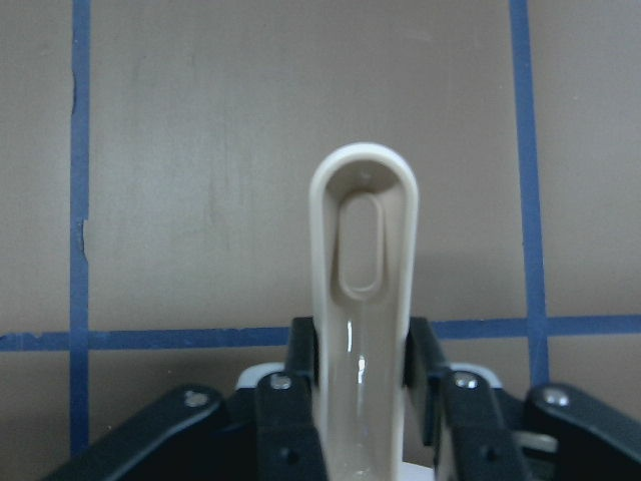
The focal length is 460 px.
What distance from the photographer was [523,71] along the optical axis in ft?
0.820

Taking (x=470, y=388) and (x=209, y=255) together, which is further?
(x=209, y=255)

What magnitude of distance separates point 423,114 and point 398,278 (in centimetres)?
12.8

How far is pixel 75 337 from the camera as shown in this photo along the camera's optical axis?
9.44 inches

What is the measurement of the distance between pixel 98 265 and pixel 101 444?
177 mm

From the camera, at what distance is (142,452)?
85 mm

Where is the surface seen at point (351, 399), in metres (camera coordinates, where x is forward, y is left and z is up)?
(0.166, -0.009, -0.057)

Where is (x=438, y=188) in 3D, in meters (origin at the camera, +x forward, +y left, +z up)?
(0.244, -0.060, 0.027)

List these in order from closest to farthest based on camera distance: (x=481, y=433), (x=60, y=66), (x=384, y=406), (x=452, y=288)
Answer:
(x=481, y=433), (x=384, y=406), (x=452, y=288), (x=60, y=66)

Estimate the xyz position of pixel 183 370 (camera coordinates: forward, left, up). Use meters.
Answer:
(0.236, 0.072, -0.067)

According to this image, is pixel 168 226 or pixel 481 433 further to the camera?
pixel 168 226

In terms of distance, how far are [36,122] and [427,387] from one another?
25.4 cm

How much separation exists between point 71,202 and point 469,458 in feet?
0.792

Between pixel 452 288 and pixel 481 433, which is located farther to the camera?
pixel 452 288

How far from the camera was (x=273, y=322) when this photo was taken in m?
0.238

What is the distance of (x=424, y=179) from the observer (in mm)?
244

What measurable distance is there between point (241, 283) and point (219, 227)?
0.032m

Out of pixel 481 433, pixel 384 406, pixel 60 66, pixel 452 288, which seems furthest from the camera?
pixel 60 66

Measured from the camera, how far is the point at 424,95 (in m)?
0.250

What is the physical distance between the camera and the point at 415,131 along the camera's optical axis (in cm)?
24.8

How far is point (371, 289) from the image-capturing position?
0.164 m

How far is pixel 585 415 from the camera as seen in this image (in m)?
0.098

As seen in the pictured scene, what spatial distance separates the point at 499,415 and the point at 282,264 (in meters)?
0.162
